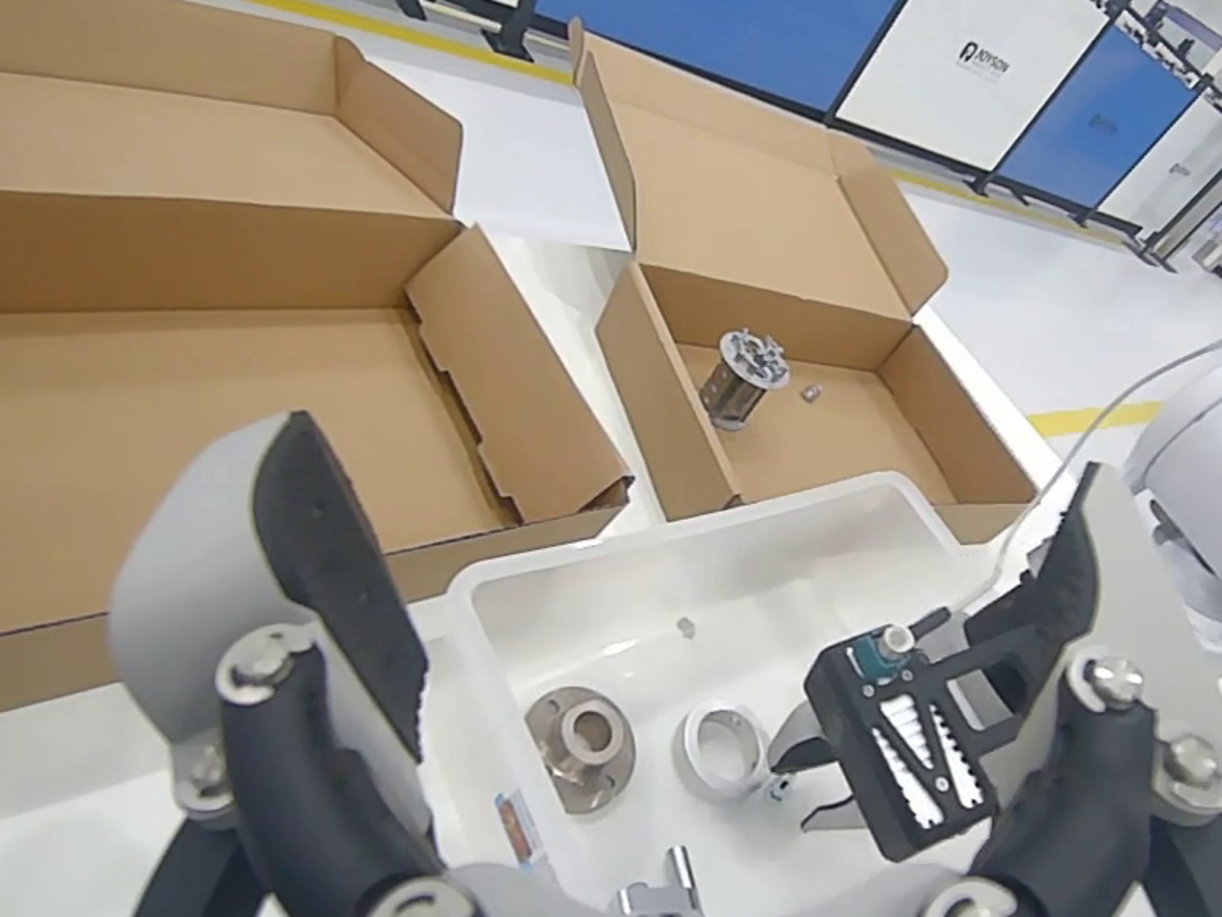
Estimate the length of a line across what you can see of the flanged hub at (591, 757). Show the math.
True size: about 5.7 cm
Edges: (561, 687), (612, 803)
Size in the image = sqrt((612 - 561)^2 + (803 - 687)^2) = 127 px
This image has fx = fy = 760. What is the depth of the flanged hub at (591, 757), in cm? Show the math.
Depth = focal length * true size / size in the image = 760 * 5.7 / 127 = 34.1 cm
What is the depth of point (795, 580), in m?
0.502
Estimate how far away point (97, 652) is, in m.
0.271
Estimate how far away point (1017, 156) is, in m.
2.892
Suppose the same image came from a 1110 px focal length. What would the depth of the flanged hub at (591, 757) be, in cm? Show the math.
Depth = focal length * true size / size in the image = 1110 * 5.7 / 127 = 49.8 cm
